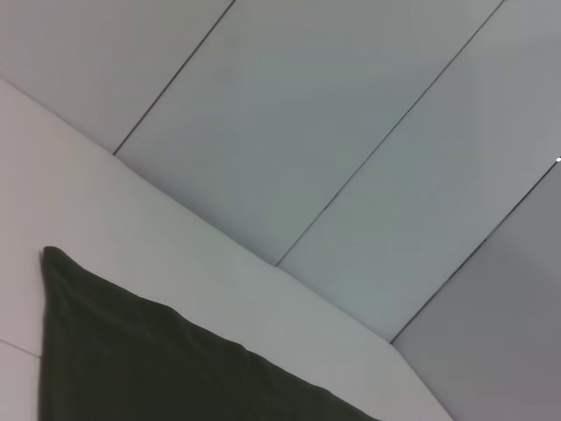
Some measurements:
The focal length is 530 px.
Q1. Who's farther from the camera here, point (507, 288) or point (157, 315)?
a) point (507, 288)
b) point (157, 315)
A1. a

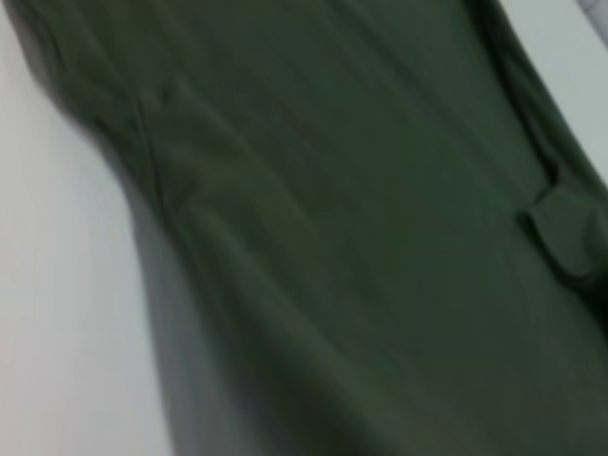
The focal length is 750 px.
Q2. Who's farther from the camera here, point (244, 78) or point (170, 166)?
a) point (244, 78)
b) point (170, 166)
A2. a

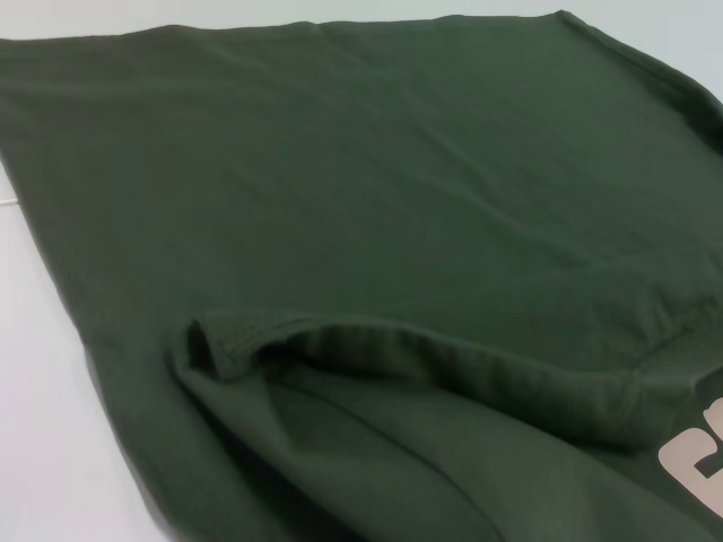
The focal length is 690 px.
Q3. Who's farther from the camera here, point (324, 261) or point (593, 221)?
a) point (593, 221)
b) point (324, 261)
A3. a

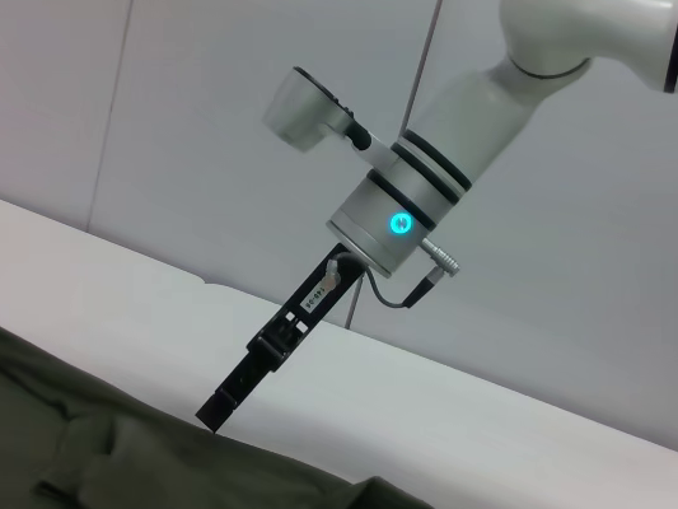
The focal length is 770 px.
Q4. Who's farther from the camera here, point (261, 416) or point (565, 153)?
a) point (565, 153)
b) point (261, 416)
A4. a

